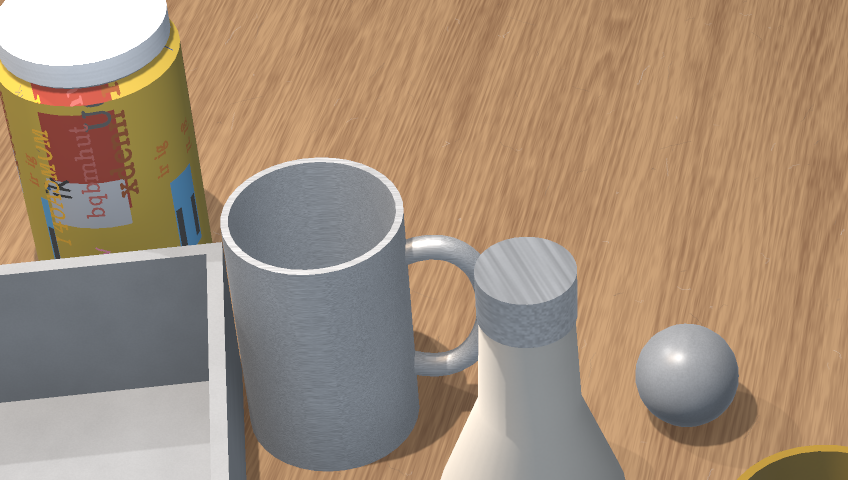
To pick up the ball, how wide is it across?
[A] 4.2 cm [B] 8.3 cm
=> [A]
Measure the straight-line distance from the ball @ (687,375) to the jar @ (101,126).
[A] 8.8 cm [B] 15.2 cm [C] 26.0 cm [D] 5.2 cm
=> [C]
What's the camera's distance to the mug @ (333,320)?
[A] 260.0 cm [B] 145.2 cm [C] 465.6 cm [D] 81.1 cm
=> [D]
